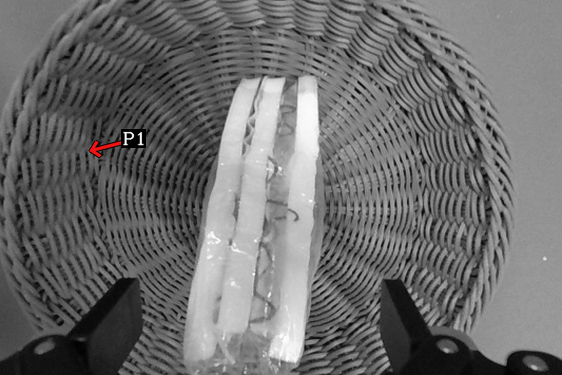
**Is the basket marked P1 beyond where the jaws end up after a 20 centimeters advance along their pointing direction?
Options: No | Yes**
No

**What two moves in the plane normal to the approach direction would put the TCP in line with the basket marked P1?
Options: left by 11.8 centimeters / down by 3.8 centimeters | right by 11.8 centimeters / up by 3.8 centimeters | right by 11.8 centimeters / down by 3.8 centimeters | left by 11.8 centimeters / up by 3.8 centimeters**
left by 11.8 centimeters / up by 3.8 centimeters

